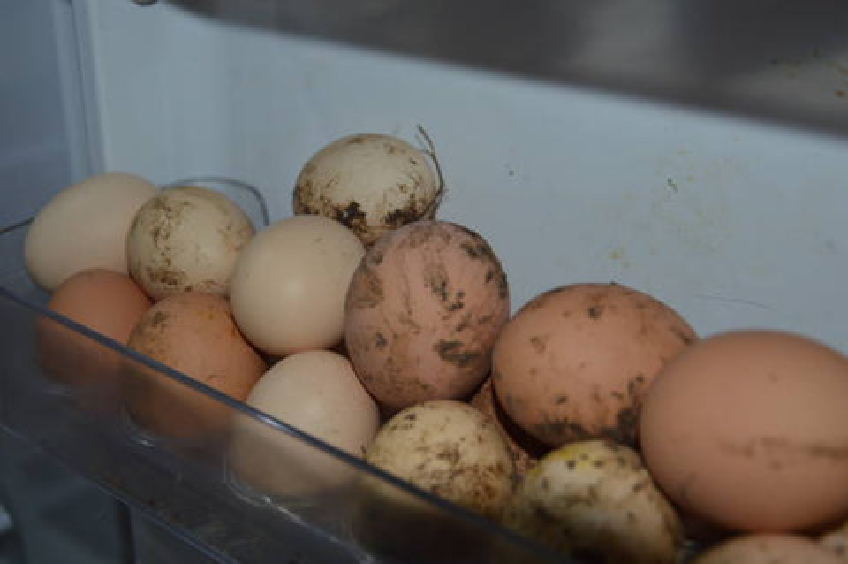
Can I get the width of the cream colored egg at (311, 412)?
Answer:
I'd put it at 4.5 centimeters.
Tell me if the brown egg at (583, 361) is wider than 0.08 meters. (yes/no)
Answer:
no
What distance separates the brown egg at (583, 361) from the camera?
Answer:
It's about 37.2 centimeters away.
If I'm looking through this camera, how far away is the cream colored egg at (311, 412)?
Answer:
Close to 40.8 centimeters.
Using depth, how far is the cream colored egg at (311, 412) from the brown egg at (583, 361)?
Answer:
roughly 8.4 centimeters
